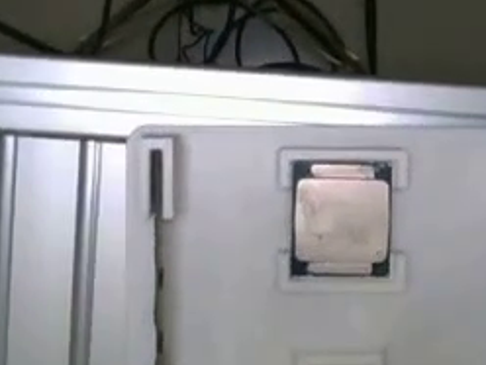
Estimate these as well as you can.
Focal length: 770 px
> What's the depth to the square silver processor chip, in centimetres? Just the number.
34.6
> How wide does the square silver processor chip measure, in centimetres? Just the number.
4.4
